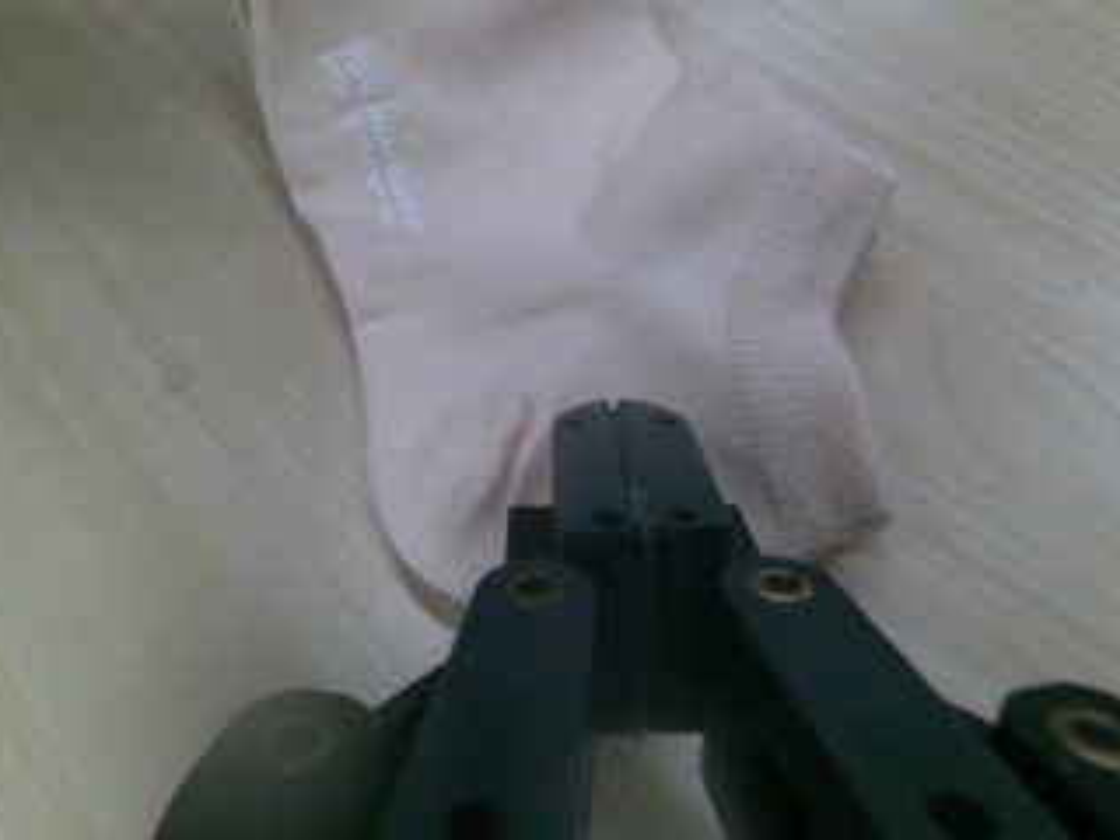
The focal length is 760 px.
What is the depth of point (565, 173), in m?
0.141
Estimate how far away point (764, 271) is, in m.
0.108
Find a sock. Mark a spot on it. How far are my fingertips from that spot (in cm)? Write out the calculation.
Where the fingertips would meet: pixel (607, 478), depth: about 11.2 cm
Sock: pixel (509, 225), depth: about 13.3 cm
Ahead = object depth - fingertip depth = 13.3 - 11.2 = 2.1 cm
Right of the fingertips: about -1.6 cm
Down from the fingertips: about -4.3 cm
Distance = sqrt(ahead^2 + right^2 + down^2) = sqrt(2.1^2 + (-1.6)^2 + (-4.3)^2) = 5.0 cm
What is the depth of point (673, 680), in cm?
7.5
